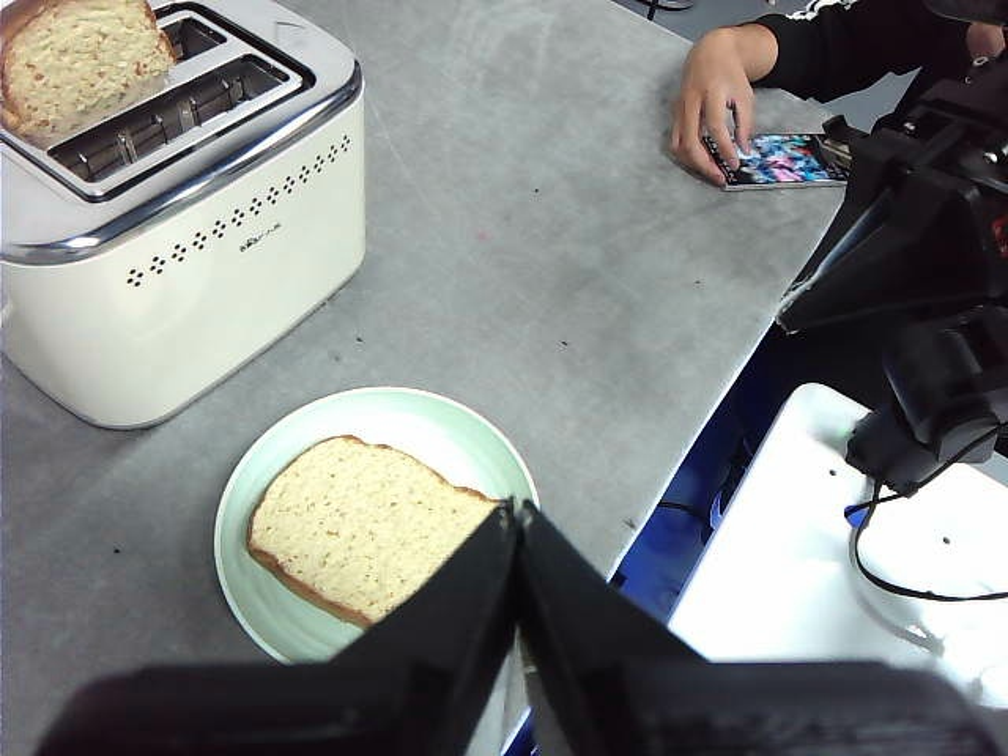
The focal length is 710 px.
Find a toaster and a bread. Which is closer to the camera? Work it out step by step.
Toaster: pixel (177, 235), depth: about 37.9 cm
Bread: pixel (358, 520), depth: about 45.3 cm
Compare the depths: 37.9 < 45.3
Answer: toaster
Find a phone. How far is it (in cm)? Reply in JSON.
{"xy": [781, 161], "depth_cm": 77.8}
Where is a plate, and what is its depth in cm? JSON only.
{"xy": [435, 429], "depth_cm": 51.0}
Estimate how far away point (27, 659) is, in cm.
39.6
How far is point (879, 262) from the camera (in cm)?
29.4
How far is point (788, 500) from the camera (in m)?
0.534
